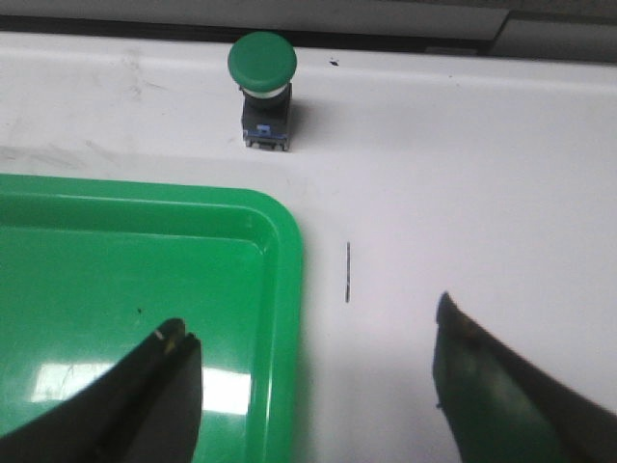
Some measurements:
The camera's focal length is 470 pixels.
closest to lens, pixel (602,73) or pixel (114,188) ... Pixel (114,188).
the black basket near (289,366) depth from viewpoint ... Not found.
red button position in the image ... Not visible.
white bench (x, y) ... (463,174)
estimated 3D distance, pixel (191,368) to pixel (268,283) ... 17.6 centimetres.
